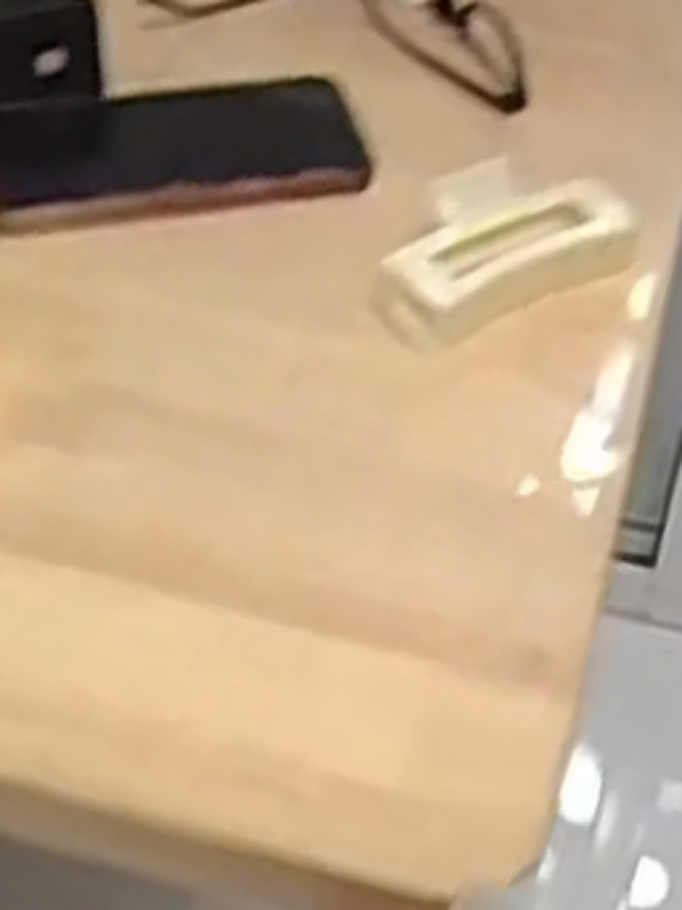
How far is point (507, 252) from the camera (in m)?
0.686
